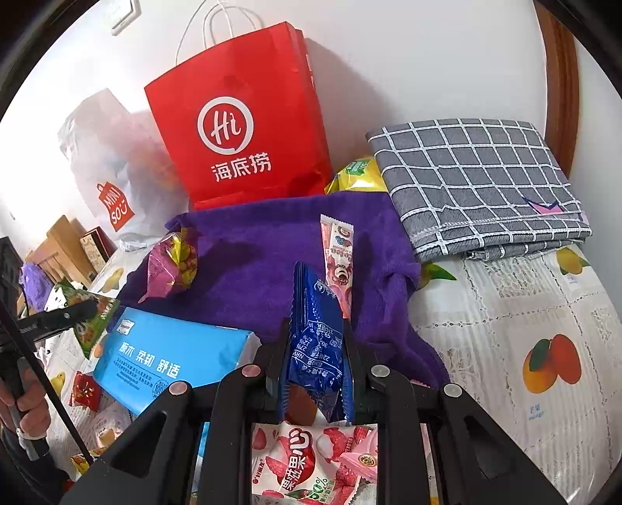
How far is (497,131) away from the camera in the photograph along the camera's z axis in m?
0.257

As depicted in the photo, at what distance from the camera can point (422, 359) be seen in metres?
0.138

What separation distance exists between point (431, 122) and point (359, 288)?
0.940ft

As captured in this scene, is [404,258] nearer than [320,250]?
Yes

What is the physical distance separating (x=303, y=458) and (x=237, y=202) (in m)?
0.333

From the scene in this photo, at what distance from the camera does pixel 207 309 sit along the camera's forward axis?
236mm

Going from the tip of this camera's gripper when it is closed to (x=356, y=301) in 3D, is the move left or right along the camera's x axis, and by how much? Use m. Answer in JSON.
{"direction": "right", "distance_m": 0.035}

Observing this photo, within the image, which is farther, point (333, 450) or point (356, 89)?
point (356, 89)

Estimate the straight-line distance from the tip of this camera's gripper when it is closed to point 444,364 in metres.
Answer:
0.104

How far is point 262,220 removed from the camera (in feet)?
1.081

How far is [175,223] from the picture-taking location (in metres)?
0.348

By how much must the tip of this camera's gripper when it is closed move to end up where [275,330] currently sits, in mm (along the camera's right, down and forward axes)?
(-37, 22, 75)

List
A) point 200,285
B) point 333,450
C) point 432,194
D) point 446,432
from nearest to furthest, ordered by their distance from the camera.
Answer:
point 446,432
point 333,450
point 432,194
point 200,285

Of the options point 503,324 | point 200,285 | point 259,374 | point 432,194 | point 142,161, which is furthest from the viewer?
point 142,161

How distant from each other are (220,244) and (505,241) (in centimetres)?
35.8

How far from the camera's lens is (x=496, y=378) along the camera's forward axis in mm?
127

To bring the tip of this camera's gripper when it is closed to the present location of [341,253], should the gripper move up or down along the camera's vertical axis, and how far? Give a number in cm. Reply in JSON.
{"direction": "up", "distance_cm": 4.7}

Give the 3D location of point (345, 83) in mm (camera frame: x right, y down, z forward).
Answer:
(45, -280, 291)

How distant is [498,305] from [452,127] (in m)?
0.273

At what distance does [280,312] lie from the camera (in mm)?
217

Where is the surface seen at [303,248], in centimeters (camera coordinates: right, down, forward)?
(-1.4, -1.9, 28.0)

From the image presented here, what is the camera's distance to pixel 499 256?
0.201 meters

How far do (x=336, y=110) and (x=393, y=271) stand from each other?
0.948ft

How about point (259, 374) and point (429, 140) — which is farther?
point (429, 140)

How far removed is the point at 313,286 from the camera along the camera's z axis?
11.1 cm

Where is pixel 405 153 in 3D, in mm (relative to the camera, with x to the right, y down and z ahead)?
(122, -151, 286)

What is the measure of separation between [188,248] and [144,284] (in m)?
0.106
